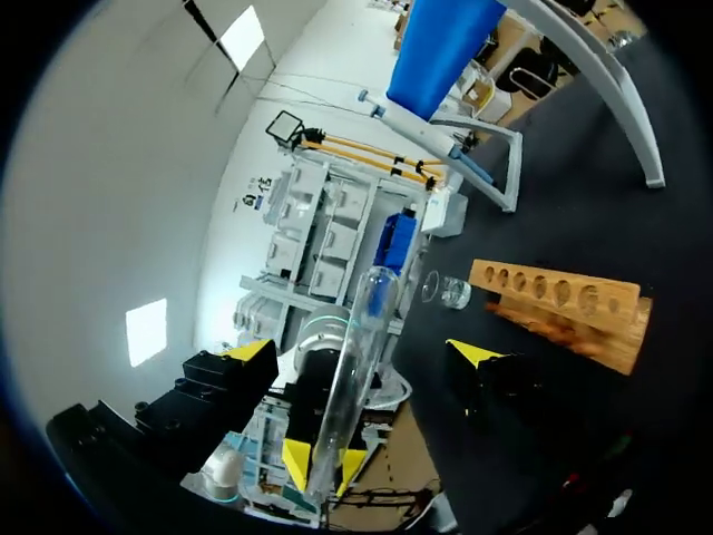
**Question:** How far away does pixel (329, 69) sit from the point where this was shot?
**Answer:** It's about 2223 millimeters away.

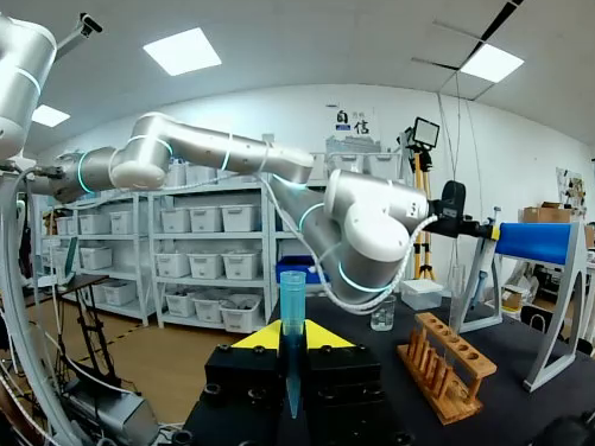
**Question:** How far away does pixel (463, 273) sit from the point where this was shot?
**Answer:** It's about 305 millimeters away.

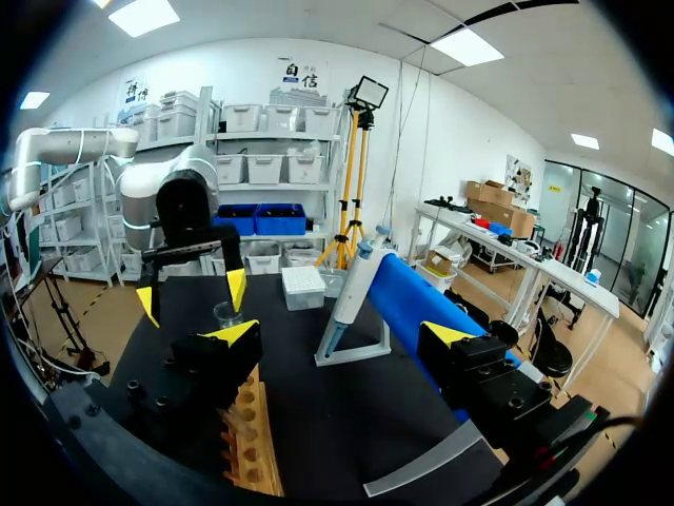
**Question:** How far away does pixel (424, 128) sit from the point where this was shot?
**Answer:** It's about 2399 millimeters away.

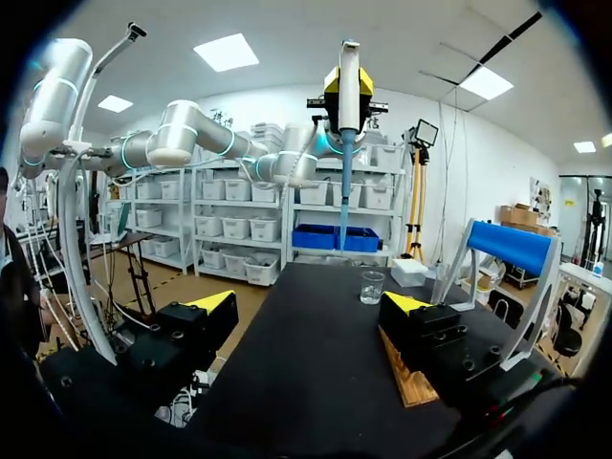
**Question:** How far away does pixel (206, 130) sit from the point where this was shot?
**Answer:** It's about 501 millimeters away.

